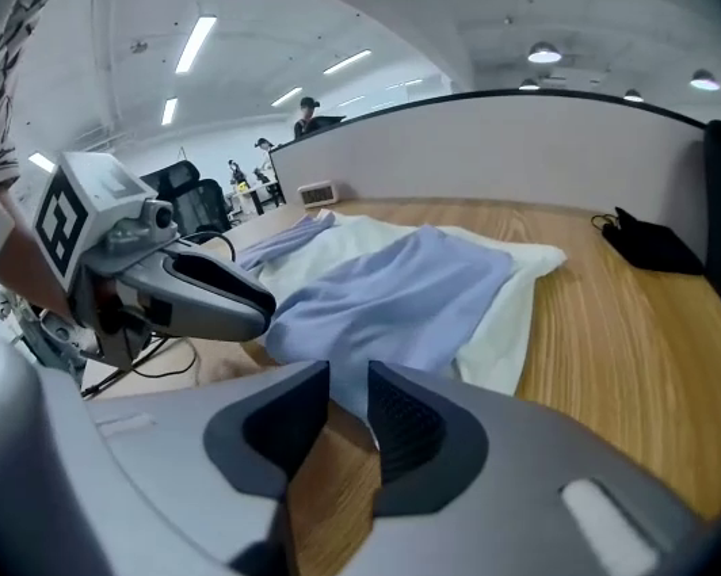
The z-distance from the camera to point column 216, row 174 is 364.0 centimetres.
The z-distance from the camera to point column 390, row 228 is 33.6 centimetres.
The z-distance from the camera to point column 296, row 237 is 35.4 centimetres.
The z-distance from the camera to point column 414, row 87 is 314.5 centimetres.
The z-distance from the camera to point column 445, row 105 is 33.6 centimetres.
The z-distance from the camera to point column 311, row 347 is 14.7 centimetres.
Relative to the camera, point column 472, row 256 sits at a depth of 21.5 centimetres.
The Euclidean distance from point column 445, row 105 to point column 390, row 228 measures 33.4 centimetres.
